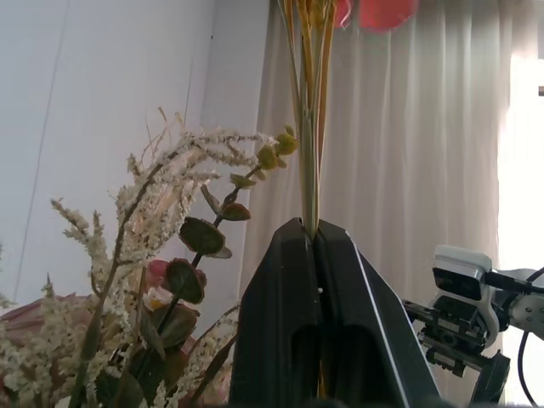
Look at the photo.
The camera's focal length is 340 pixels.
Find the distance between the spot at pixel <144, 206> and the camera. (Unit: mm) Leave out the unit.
132
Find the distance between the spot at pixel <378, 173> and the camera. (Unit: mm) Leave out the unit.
1110
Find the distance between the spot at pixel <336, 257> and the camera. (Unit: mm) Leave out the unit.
73
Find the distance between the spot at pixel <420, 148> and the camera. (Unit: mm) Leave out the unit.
1098
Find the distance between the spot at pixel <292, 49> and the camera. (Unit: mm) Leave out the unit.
93
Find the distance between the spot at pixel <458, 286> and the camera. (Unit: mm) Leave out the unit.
286
